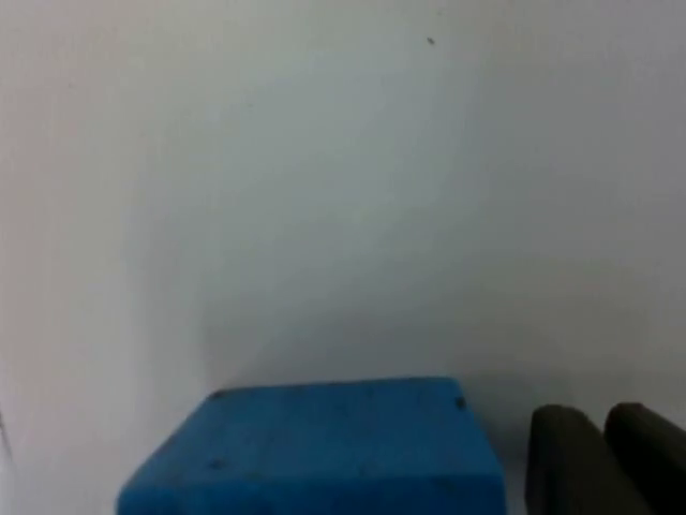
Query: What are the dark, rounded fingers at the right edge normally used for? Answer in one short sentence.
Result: They are normally used for gripping and holding objects.
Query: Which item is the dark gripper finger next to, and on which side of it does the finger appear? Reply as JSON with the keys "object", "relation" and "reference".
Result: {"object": "dark gripper finger", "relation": "to the right of", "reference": "blue block"}
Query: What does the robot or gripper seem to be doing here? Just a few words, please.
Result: Approaching a block-like object
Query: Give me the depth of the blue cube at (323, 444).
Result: About 10.1 centimetres
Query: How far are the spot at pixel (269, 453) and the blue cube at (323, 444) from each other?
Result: About 0.8 centimetres
